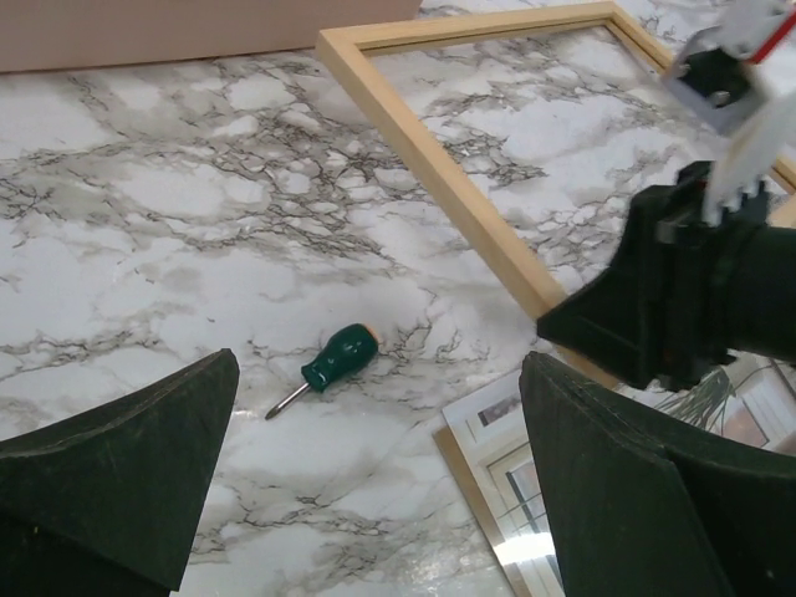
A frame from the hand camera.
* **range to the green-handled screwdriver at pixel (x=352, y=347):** 0.356 m
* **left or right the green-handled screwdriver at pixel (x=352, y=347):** left
